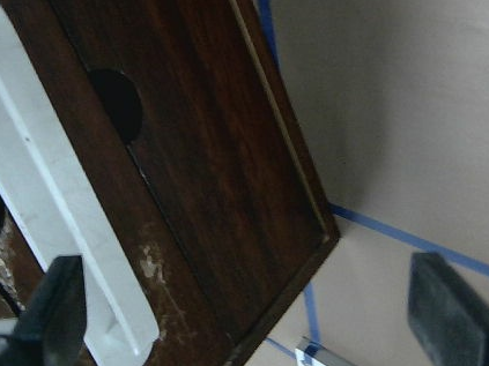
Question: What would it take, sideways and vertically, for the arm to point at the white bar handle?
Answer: Left 82 mm; up 25 mm

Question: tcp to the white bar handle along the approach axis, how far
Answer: 41 mm

